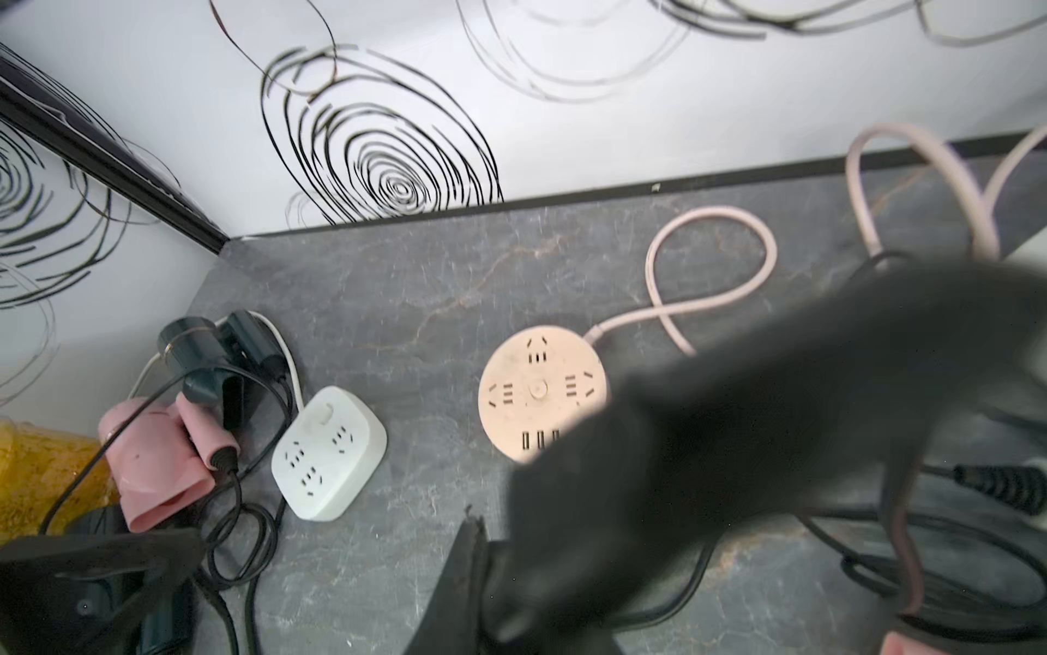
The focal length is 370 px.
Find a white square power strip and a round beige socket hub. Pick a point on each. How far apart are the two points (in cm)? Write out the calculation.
White square power strip: pixel (329, 451), depth ≈ 34.2 cm
Round beige socket hub: pixel (543, 380), depth ≈ 30.0 cm
Gap across the image ≈ 20.8 cm
Depth gap = 34.2 − 30.0 = 4.2 cm
Distance = √(gap across the image² + depth gap²) = √(20.8² + 4.2²) = 21.2 cm
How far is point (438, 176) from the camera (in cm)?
47.8
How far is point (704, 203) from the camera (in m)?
0.352
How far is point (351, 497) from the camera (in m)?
0.339
